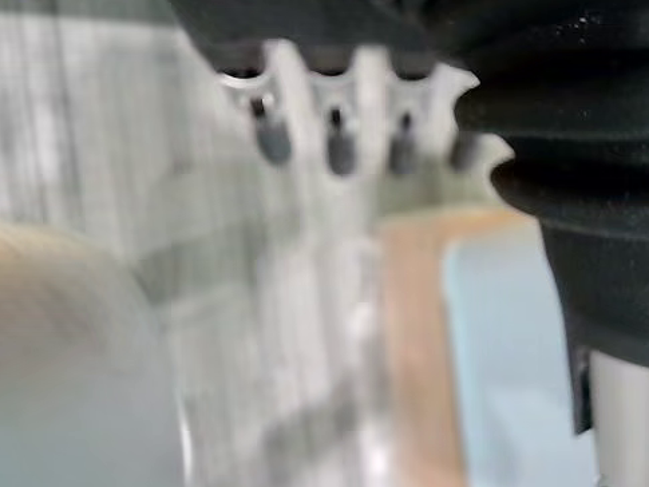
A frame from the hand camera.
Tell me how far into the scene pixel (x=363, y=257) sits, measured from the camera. Approx. 61.1 centimeters
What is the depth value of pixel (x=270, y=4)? Approx. 8.6 centimeters
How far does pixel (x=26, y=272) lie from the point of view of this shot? Approx. 14.2 centimeters
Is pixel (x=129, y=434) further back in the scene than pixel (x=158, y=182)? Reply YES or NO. NO
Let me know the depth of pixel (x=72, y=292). Approx. 14.8 centimeters
